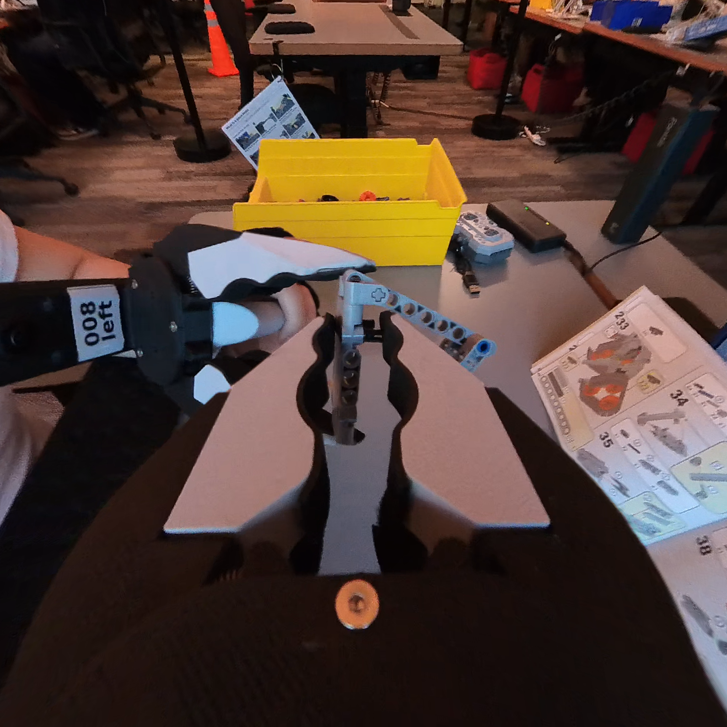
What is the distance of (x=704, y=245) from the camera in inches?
72.16

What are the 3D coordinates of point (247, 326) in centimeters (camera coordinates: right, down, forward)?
(-6.8, -2.3, 21.4)

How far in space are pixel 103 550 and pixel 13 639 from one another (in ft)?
0.907

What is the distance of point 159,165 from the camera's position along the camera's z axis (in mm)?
2413

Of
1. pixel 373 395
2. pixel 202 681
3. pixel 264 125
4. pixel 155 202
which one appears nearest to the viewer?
pixel 202 681

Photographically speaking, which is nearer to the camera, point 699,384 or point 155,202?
point 699,384

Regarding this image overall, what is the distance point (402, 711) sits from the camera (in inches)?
1.70

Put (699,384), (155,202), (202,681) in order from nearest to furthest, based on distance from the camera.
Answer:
(202,681), (699,384), (155,202)

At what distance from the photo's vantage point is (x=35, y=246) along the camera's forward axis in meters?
0.340

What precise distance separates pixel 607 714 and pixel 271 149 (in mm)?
671

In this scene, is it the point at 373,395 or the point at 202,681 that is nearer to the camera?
the point at 202,681

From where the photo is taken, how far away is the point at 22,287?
0.163 m

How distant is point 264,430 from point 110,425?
31.8 cm

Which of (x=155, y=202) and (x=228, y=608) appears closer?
(x=228, y=608)

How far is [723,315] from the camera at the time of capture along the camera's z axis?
18.10 inches

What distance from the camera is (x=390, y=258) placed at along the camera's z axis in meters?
0.505

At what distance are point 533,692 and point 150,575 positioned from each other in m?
0.055

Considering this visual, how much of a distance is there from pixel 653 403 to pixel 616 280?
0.976 feet

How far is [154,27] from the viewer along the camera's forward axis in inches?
154.17

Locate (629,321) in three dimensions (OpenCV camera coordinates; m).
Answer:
(0.238, -0.039, 0.330)

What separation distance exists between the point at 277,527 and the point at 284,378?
40 mm

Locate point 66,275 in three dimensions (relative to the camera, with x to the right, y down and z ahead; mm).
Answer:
(-289, -87, 354)

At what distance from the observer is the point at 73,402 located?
34.4 cm
